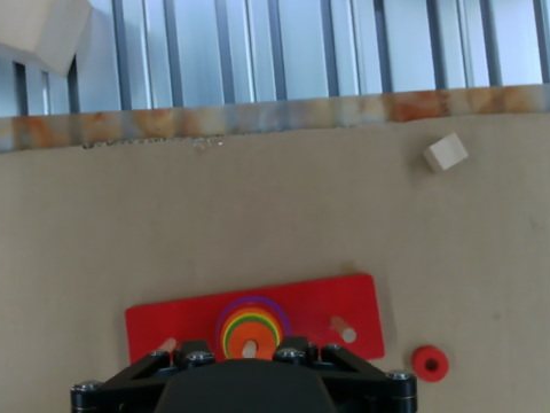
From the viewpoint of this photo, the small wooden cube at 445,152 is 37.2cm away.
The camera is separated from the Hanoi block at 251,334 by 32.3cm.
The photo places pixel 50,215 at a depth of 38.4cm.
